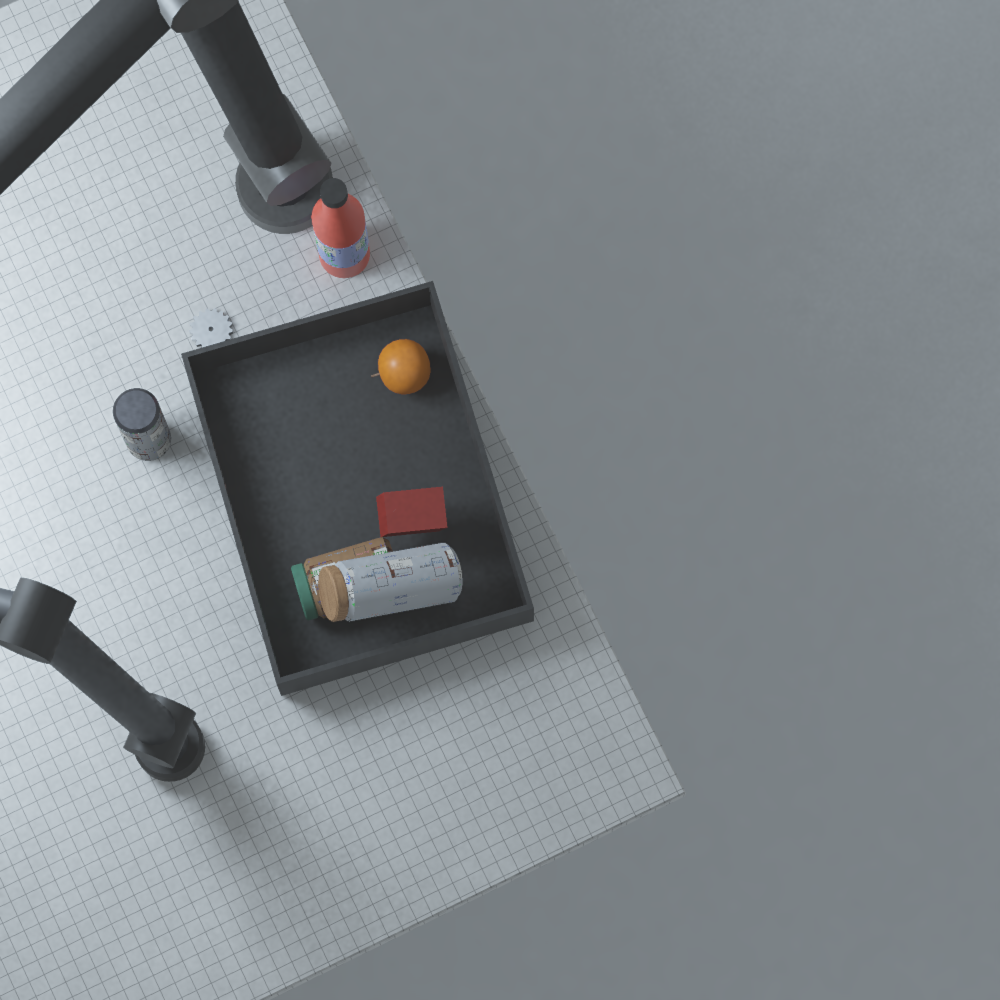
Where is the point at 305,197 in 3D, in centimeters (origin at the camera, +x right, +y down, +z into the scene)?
(-22.7, -35.3, 396.6)

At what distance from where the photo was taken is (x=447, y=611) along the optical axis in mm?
3884

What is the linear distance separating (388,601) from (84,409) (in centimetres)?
45.9

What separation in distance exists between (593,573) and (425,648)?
86.4cm

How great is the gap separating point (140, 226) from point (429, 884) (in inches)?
33.32

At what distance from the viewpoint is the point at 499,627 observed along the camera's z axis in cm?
385.8

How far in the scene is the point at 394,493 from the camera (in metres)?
3.806

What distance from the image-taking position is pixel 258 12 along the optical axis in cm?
405.7

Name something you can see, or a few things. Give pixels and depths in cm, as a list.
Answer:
- can [142,424]: 380.2 cm
- jar [390,582]: 375.5 cm

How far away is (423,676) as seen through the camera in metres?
3.870

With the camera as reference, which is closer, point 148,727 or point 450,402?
point 148,727

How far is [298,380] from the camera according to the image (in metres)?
3.948

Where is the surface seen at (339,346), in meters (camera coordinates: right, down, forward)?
(-0.187, -0.179, 3.957)

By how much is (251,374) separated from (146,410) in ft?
0.609

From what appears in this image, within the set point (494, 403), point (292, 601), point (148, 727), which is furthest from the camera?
point (494, 403)

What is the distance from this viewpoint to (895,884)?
4.581 meters

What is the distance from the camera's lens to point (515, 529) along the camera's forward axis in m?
3.908

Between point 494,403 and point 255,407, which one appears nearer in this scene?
point 255,407
